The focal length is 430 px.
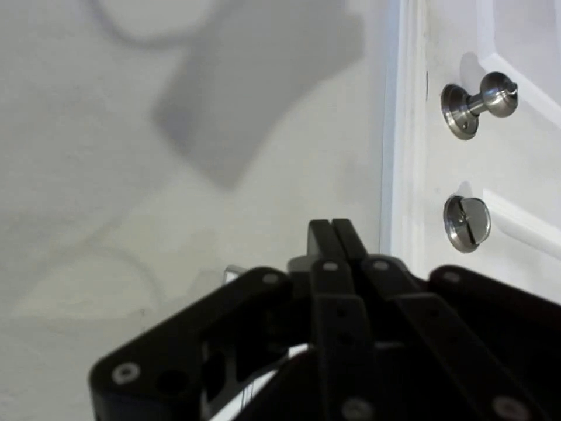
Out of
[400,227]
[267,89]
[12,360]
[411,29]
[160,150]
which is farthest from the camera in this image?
[411,29]

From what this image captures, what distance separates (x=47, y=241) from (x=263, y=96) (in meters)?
0.19

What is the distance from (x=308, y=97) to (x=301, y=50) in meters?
0.04

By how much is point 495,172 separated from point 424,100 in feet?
0.53

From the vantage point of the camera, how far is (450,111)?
0.50m

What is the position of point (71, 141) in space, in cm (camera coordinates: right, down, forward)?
(-12.1, -4.0, 24.0)

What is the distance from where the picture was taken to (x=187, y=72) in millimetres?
292

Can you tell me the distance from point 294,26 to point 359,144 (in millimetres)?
116

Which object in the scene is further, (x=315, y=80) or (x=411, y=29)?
(x=411, y=29)

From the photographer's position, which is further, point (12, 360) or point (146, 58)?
point (146, 58)

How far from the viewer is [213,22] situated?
1.024 ft

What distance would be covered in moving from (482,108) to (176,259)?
1.313 ft

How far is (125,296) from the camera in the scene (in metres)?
0.25

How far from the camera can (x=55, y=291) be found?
224 mm

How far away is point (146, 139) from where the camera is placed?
26.8cm

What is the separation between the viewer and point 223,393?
100mm

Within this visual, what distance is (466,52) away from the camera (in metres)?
0.55

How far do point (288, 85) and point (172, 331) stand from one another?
0.28 m

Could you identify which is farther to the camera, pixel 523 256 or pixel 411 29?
pixel 523 256

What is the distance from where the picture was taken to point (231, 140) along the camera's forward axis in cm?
30.6

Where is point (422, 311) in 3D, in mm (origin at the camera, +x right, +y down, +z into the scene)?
(33, 23, 101)

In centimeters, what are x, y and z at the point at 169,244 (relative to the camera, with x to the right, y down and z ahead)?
(-7.0, 2.1, 26.6)

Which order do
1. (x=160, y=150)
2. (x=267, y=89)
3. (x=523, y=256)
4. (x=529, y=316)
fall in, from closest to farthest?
(x=529, y=316) < (x=160, y=150) < (x=267, y=89) < (x=523, y=256)
